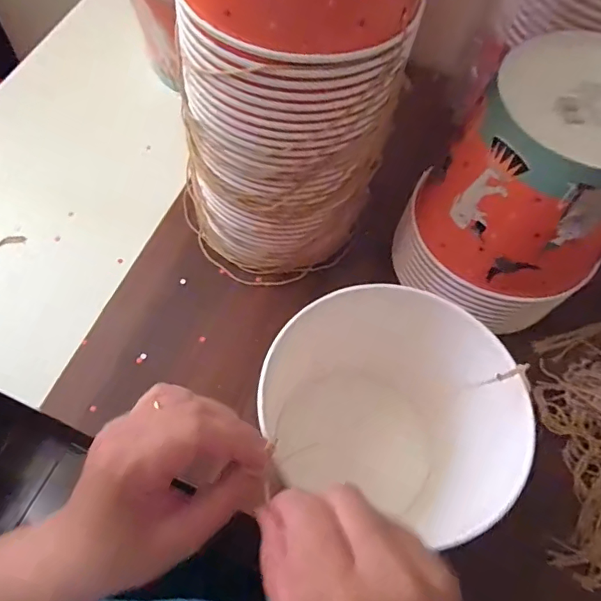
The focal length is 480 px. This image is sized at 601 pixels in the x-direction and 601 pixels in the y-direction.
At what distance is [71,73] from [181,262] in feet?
1.108

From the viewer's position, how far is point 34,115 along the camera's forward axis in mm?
578

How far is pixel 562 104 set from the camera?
0.359 metres

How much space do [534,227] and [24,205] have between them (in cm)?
51.0

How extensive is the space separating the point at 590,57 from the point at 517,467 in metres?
0.283

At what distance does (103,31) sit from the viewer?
634mm

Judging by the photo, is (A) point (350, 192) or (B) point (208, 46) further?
(A) point (350, 192)

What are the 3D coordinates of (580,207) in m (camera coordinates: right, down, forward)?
(0.180, -0.060, 0.346)

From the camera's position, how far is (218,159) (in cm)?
38.8

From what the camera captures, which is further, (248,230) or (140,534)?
(248,230)

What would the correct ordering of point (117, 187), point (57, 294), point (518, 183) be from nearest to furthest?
point (518, 183), point (57, 294), point (117, 187)

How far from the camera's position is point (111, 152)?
0.660 metres

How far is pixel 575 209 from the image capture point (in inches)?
13.67

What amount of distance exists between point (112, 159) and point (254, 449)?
0.556m

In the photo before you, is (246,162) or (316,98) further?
(246,162)

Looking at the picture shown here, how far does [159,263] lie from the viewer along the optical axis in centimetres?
48.1

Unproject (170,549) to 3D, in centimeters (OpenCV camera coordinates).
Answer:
(-6.5, 12.2, 22.5)

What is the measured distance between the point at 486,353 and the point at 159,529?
0.231 m

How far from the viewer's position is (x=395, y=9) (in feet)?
0.979

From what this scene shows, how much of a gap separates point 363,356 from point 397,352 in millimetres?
24

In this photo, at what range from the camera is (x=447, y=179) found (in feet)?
1.324

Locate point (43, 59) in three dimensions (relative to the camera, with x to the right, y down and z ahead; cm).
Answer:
(-33.2, -30.7, 59.7)

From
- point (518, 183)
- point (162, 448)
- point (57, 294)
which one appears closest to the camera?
point (162, 448)
